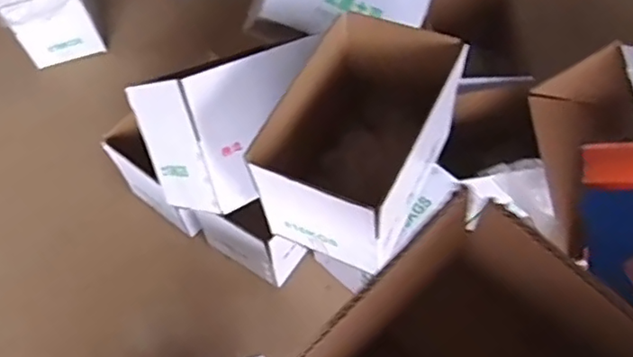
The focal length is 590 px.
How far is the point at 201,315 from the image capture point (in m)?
1.659

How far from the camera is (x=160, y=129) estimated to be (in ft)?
4.215

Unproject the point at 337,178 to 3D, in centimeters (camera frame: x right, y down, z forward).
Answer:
(4.4, -0.1, 127.8)

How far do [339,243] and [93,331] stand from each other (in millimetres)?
903

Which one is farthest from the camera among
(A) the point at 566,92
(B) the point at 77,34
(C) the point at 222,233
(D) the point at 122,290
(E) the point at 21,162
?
(E) the point at 21,162

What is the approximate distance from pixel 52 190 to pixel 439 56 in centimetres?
174.2

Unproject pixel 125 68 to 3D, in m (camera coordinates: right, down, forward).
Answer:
(-0.761, -0.440, 2.333)

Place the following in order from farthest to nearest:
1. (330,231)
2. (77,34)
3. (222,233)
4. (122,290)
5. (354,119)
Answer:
(77,34) → (122,290) → (222,233) → (354,119) → (330,231)

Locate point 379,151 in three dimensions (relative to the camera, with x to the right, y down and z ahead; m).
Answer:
(0.138, -0.060, 1.316)

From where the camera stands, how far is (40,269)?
7.291 ft

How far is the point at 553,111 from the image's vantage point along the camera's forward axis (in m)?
1.409

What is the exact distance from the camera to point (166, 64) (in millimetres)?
2311

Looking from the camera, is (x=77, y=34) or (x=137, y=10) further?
(x=137, y=10)

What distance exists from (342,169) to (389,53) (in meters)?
0.261

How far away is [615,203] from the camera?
0.451 meters

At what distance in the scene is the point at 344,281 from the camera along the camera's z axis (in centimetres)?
171.7

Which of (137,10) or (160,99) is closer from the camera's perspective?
(160,99)

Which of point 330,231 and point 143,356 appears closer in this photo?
point 330,231

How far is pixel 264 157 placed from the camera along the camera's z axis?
1.164 m

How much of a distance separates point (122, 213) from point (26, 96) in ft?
1.921

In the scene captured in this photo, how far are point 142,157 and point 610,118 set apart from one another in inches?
43.01

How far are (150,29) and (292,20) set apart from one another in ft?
3.400

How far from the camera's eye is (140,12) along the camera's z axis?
90.41 inches
